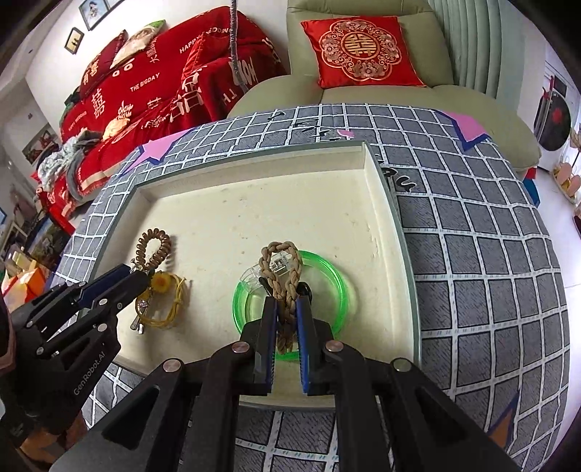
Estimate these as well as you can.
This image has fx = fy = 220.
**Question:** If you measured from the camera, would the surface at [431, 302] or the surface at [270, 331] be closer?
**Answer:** The closer one is the surface at [270, 331].

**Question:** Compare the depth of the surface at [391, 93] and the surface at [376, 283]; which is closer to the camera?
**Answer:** The surface at [376, 283], it seems.

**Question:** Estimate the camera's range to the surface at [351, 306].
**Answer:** Maybe 13.9 cm.

